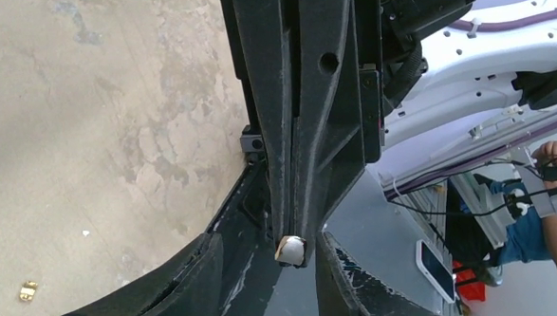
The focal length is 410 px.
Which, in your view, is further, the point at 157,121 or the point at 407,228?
the point at 407,228

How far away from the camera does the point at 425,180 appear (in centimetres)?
84.8

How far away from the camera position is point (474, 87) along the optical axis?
0.44m

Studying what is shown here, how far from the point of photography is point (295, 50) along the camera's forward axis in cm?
17.6

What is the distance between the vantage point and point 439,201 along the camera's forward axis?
1.11 meters

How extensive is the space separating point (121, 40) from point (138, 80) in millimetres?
54

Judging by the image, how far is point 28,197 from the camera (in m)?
0.35

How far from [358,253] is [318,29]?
23.14 inches

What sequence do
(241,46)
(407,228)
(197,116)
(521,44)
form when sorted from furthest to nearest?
(407,228), (197,116), (521,44), (241,46)

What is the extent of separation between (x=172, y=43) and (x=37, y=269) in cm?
35.1

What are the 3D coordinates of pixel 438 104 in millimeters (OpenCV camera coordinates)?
(182, -60, 459)

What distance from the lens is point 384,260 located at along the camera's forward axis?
0.76 metres

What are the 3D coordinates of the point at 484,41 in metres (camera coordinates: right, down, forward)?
(0.176, -0.100, 0.346)

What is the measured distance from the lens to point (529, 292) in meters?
2.43

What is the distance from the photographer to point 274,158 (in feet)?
0.53

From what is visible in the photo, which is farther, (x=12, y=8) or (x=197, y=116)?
(x=197, y=116)

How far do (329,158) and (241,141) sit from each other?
1.355 feet

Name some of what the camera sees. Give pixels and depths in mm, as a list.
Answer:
- stud (290, 250): 145 mm
